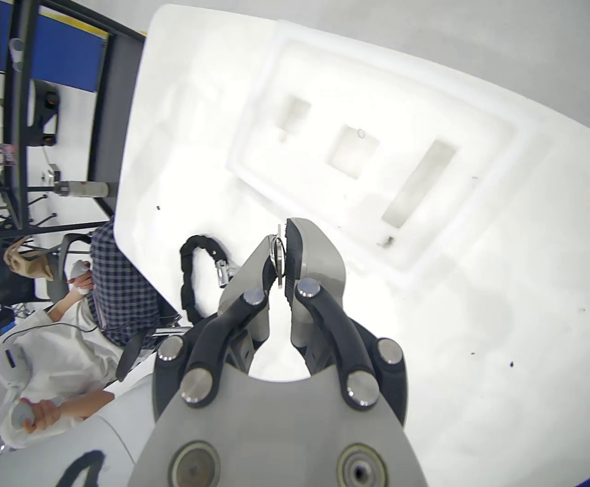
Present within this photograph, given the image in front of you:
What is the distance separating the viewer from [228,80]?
355mm

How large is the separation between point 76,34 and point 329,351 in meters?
2.23

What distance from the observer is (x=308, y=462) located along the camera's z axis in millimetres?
44

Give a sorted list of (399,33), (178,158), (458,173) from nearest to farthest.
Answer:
1. (458,173)
2. (178,158)
3. (399,33)

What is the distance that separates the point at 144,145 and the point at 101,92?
2.753ft

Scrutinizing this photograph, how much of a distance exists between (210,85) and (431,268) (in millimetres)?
447

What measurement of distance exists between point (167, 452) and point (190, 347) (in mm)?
31

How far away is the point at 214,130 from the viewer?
0.39 m

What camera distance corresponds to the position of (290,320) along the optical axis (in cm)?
37.6

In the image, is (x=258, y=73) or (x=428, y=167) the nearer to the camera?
(x=428, y=167)

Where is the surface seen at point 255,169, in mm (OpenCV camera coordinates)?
(-48, -92, 324)

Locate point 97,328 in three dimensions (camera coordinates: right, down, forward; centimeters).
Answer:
(-64.8, 33.0, 71.4)

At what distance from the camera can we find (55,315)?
0.75 metres

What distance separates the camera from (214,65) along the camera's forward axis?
0.36 m

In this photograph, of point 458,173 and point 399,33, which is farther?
point 399,33

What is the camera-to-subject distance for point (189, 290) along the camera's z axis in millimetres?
471

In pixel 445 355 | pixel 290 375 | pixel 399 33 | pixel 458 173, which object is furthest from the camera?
pixel 399 33

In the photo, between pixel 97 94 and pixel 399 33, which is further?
pixel 97 94

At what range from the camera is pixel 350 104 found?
9.90 inches

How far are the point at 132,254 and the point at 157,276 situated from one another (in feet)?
0.37

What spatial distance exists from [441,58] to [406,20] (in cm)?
19.1

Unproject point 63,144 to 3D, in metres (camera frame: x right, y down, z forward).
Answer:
(-2.483, -0.975, 2.279)

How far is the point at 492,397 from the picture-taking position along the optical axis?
0.24 meters
